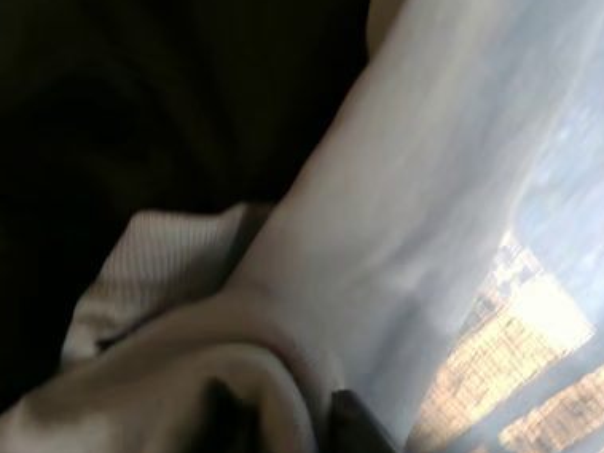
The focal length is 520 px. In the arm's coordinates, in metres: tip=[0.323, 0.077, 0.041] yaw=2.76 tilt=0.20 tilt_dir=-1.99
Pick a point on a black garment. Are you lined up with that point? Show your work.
Black garment: pixel (43, 85)
Where the gripper would land: (290, 411)
Error right in the image ≈ -0.053 m
Error up in the image ≈ 0.057 m
Image right, in the arm's axes = (cos(yaw), sin(yaw)) = (cos(2.76), sin(2.76)) = (-0.928, 0.372)
Image up, in the arm's axes = (-sin(yaw), cos(yaw)) = (-0.372, -0.928)
Move = error right × image right + error up × image up = -0.053 × (-0.928, 0.372) + 0.057 × (-0.372, -0.928) = (0.028, -0.073) m
New position = tip + move = (0.323, 0.077) + (0.028, -0.073) = (0.351, 0.004) m
Distance to move = √(0.028² + (-0.073)²) = 0.078 m
Lined up (within 0.02 m)? 0.078 ≥ 0.02, so no
